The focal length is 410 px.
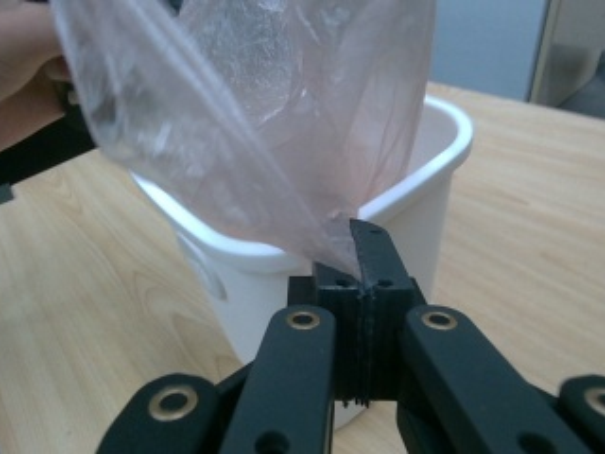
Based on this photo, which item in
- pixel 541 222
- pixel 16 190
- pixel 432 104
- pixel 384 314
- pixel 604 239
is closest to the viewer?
pixel 384 314

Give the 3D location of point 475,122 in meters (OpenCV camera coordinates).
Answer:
(0.206, -0.125, 0.484)

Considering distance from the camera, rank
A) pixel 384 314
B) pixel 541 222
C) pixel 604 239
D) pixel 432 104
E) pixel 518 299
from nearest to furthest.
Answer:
pixel 384 314 → pixel 432 104 → pixel 518 299 → pixel 604 239 → pixel 541 222

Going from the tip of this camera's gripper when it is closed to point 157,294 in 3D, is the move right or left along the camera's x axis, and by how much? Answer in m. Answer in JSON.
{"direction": "left", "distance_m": 0.130}

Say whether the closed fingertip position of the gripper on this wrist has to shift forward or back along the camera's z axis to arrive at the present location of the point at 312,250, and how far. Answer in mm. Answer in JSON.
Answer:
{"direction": "back", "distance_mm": 18}

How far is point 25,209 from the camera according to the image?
0.473 metres

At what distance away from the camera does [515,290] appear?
0.952 feet

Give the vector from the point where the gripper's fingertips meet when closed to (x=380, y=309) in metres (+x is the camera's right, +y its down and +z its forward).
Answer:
(0.004, 0.009, -0.034)

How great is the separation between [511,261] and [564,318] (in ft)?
0.187

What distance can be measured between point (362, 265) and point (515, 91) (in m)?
1.708

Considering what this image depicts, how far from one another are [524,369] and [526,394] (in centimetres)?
22.9

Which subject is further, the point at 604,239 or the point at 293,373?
the point at 604,239

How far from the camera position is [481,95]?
0.533m

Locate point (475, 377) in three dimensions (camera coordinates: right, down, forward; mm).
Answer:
(24, 21, 56)

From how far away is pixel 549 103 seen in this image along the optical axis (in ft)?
5.199

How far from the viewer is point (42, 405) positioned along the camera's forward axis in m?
0.275

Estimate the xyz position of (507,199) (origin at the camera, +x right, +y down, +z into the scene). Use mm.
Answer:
(186, -25, 367)

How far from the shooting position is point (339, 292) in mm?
80

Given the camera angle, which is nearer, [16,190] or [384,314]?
[384,314]

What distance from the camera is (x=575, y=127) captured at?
1.454 ft

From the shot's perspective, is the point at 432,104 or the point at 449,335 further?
the point at 432,104

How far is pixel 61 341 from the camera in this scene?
0.315 m

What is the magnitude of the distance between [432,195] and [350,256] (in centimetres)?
8.6

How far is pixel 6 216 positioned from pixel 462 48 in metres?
1.604

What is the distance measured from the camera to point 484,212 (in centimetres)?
35.8

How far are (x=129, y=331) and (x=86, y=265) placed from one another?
0.105 m

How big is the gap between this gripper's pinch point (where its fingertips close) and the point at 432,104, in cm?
10.7
